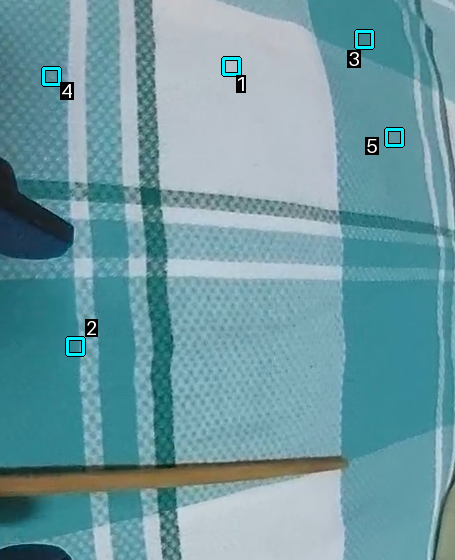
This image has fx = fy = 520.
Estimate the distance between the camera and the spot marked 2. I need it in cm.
13.3 centimeters
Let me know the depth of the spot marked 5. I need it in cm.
22.2 centimeters
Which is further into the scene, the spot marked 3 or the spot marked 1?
The spot marked 3
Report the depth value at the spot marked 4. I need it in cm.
13.5 centimeters
